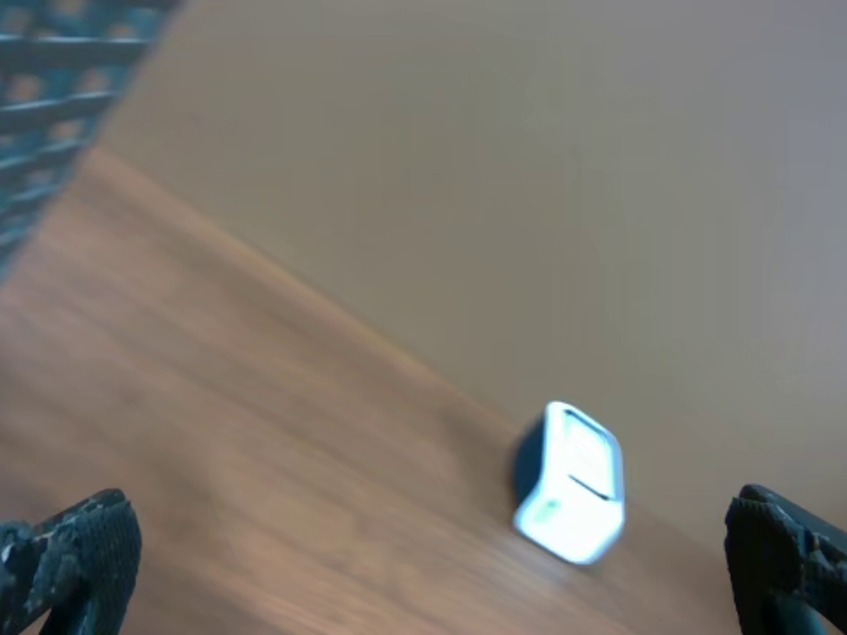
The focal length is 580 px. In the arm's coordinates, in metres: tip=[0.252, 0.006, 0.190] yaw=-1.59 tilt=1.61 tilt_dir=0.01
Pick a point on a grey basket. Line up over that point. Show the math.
Grey basket: at (0, 73)
Going straight down, the gripper lands: below the image
Gap right in the image ≈ -0.129 m
Gap up in the image ≈ 0.081 m
Image right, in the arm's axes = (cos(yaw), sin(yaw)) = (cos(-1.59), sin(-1.59)) = (-0.019, -1.000)
Image up, in the arm's axes = (-sin(yaw), cos(yaw)) = (1.000, -0.019)
Move = gap right * image right + gap up * image up = -0.129 * (-0.019, -1.000) + 0.081 * (1.000, -0.019) = (0.083, 0.127) m
New position = tip + move = (0.252, 0.006) + (0.083, 0.127) = (0.335, 0.133) m
Distance to move = sqrt(0.083^2 + 0.127^2) = 0.152 m
Lined up to begin with (within 0.02 m)? 0.152 >= 0.02, so no
